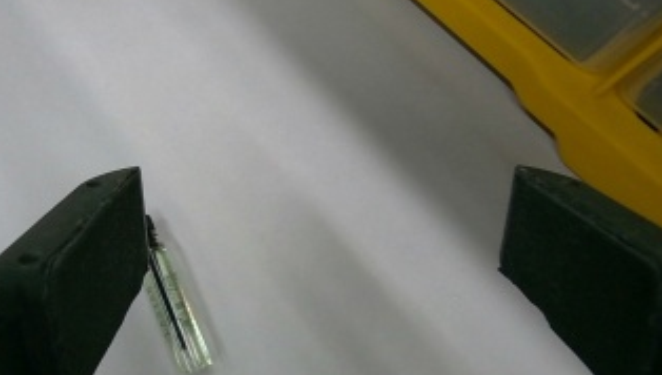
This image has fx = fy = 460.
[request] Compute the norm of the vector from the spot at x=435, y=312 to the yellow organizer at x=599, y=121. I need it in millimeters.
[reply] Approximately 85 mm.
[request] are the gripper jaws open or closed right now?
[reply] The jaws are open, with a wide gap between them.
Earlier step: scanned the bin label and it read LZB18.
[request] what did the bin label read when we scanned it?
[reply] It read LZB18.
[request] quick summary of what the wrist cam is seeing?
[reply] Two dark gripper jaws over a pale surface, with a small clear tube-like item holding something dark near the left jaw and part of a yellow case at the upper right.
